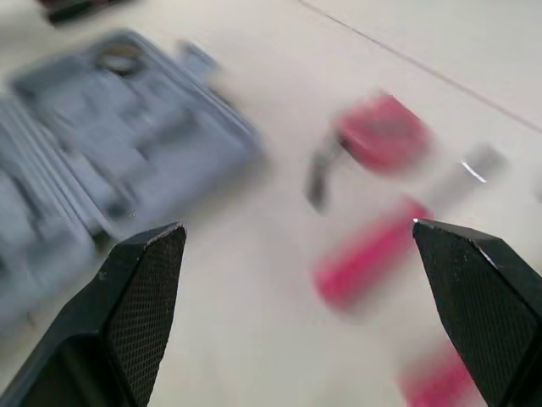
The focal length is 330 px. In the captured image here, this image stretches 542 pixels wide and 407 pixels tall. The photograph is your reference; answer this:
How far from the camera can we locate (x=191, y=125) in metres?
0.26

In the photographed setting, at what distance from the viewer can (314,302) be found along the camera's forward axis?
7.21 inches

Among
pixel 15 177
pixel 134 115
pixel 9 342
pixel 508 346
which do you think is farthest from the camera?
pixel 134 115

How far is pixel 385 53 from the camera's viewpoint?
313mm

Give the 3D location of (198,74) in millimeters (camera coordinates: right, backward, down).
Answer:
(-61, -272, -106)

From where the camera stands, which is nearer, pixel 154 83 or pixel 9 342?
pixel 9 342

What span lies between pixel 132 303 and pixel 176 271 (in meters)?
0.03

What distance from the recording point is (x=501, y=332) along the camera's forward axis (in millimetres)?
64

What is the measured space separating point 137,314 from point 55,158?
21.6 centimetres

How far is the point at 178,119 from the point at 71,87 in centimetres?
11.0

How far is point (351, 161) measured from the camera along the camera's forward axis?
0.24m

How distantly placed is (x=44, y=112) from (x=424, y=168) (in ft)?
1.00

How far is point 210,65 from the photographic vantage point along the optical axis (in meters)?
0.28

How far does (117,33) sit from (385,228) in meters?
0.30

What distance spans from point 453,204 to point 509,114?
114 mm

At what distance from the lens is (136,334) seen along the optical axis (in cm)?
6.5

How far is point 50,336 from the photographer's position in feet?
0.18

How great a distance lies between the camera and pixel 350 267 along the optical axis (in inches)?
7.21

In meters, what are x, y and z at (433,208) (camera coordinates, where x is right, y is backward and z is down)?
(0.105, -0.216, 0.003)

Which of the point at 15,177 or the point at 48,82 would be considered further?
the point at 48,82

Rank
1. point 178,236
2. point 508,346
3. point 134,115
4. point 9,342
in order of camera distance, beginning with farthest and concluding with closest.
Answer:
1. point 134,115
2. point 9,342
3. point 178,236
4. point 508,346

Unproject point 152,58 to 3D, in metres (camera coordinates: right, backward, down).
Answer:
(-0.108, -0.295, -0.130)

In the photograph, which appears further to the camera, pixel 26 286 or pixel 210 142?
pixel 210 142
